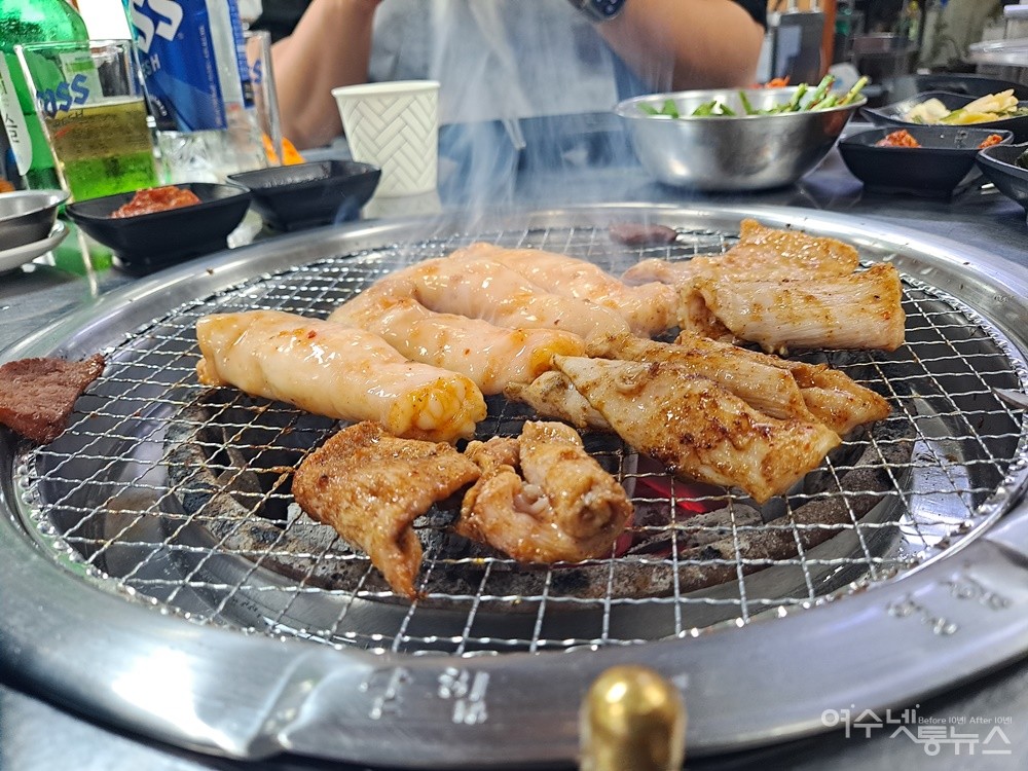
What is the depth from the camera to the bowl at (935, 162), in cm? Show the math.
Edges: (840, 140), (1011, 140)
Physical size parallel to the image plane: about 9.8 cm
Apparent size = 1011 - 840 = 171 px
Focal length: about 710 px
Depth = focal length * physical size / apparent size = 710 * 9.8 / 171 = 40.7 cm
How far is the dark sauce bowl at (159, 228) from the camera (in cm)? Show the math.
Edges: (71, 221), (250, 193)
Physical size parallel to the image plane: about 10.1 cm
Apparent size = sqrt((250 - 71)^2 + (221 - 193)^2) = 181 px
Depth = focal length * physical size / apparent size = 710 * 10.1 / 181 = 39.6 cm
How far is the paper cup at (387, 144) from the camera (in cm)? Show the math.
Edges: (385, 82), (385, 197)
Physical size parallel to the image plane: about 8.1 cm
Apparent size = 197 - 82 = 115 px
Depth = focal length * physical size / apparent size = 710 * 8.1 / 115 = 50.0 cm
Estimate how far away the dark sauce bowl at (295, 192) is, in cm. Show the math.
Edges: (250, 194), (381, 175)
Physical size parallel to the image plane: about 8.2 cm
Apparent size = sqrt((381 - 250)^2 + (194 - 175)^2) = 132 px
Depth = focal length * physical size / apparent size = 710 * 8.2 / 132 = 44.1 cm
